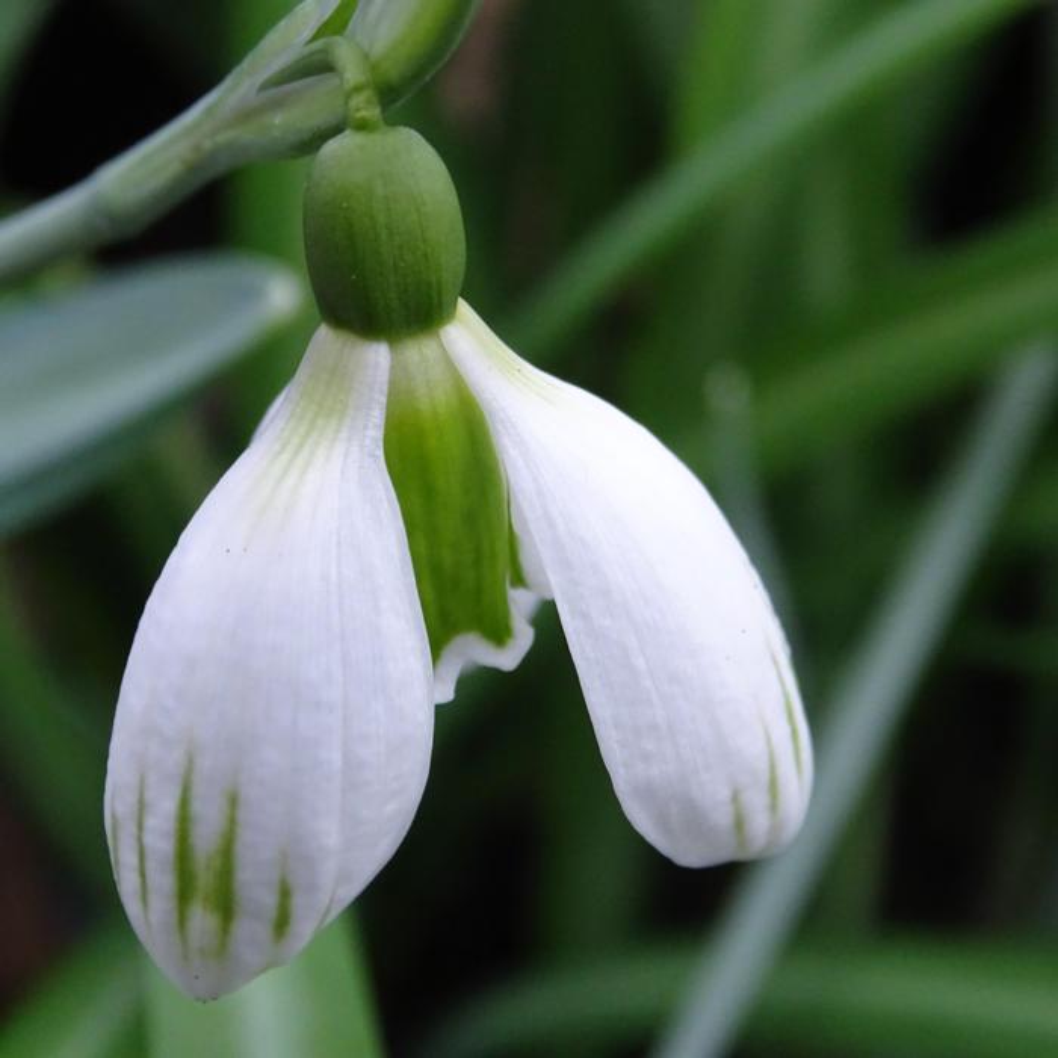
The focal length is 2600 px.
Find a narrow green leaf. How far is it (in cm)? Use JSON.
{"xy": [274, 1011], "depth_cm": 13.2}
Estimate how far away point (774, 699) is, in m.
0.091
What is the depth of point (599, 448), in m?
0.091
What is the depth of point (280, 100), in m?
0.095
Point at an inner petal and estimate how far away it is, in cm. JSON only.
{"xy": [455, 516], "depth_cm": 9.5}
